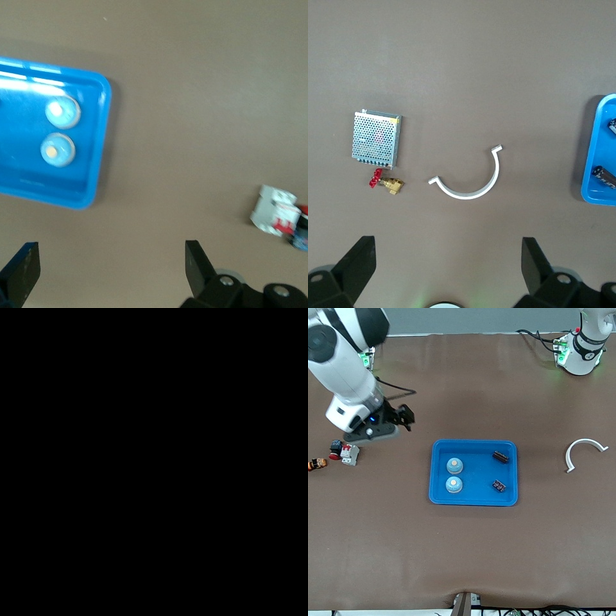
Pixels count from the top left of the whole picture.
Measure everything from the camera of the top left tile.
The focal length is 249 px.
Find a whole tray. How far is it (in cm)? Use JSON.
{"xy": [90, 192], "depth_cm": 47.4}
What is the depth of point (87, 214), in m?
0.516
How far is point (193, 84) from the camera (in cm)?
45.8
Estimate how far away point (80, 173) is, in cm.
50.2
